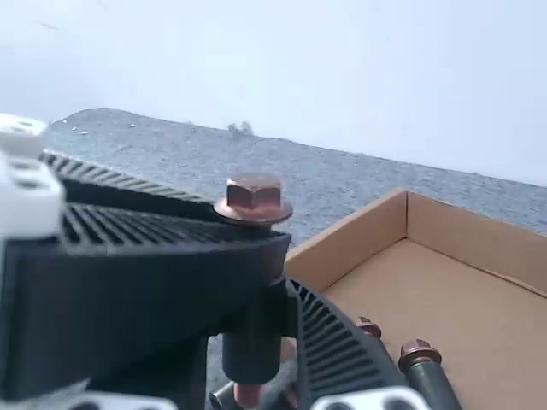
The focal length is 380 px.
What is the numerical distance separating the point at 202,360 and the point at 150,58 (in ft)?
1.89

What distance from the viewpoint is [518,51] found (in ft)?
1.19

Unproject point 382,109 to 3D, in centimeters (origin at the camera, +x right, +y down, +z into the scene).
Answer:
(11.9, -11.3, 45.5)

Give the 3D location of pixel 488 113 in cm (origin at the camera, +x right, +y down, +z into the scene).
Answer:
(21.6, -9.7, 40.4)

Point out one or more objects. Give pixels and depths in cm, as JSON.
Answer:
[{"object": "black sleeve", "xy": [255, 342], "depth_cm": 11.5}]

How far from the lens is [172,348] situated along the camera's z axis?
8.8cm

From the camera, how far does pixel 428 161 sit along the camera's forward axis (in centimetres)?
46.0

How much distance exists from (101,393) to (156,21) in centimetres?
56.6

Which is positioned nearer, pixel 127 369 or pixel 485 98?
pixel 127 369

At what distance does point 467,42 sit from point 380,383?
1.290 feet

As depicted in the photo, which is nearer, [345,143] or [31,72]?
[345,143]

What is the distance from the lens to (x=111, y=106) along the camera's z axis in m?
0.68

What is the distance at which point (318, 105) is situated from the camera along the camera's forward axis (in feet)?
1.61

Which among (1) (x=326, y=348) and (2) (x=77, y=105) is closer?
(1) (x=326, y=348)

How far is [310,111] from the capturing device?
50.1cm

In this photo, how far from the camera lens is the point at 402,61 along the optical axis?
418 millimetres

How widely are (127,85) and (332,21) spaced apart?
0.37m

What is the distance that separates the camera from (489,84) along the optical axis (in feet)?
1.28
